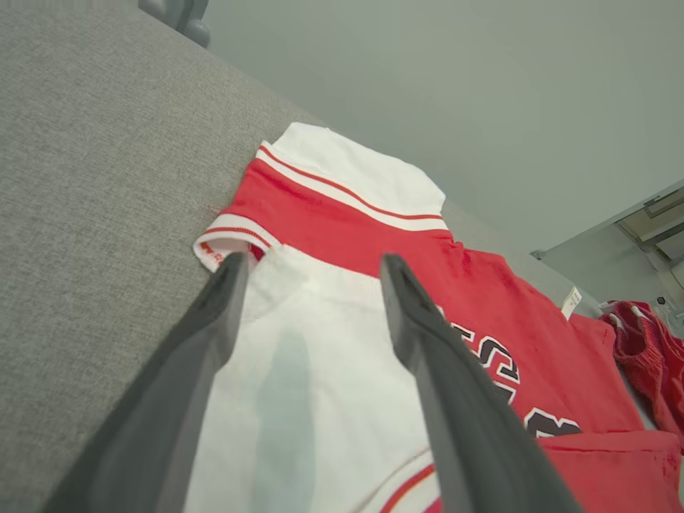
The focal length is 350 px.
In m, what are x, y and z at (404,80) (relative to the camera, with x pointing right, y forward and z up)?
(0.102, 0.571, 0.287)

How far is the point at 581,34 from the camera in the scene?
1.726 feet

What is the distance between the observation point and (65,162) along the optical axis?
0.416ft

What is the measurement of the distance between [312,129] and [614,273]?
3.14 m

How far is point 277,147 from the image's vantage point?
0.21 metres

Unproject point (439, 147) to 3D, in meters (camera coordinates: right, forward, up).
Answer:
(0.184, 0.678, 0.207)

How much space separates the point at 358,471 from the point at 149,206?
5.23 inches

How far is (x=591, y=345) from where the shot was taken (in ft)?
1.16

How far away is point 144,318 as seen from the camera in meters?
0.12

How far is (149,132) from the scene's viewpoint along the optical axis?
6.39 inches

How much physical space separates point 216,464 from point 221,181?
0.417 ft

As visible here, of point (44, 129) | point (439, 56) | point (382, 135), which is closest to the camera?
point (44, 129)

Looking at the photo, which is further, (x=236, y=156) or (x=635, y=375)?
(x=635, y=375)

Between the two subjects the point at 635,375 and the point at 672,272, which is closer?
the point at 635,375

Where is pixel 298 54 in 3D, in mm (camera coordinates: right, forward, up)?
(-67, 527, 316)

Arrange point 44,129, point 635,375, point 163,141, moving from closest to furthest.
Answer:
point 44,129 < point 163,141 < point 635,375

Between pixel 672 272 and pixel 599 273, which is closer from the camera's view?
pixel 599 273

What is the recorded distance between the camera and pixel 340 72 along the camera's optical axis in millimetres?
553

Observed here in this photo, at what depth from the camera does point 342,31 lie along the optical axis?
0.51m

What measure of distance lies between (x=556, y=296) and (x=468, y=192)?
40.8cm

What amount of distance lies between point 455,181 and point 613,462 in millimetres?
567

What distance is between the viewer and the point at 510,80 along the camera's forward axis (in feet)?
1.90

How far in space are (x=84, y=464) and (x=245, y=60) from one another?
60.0cm
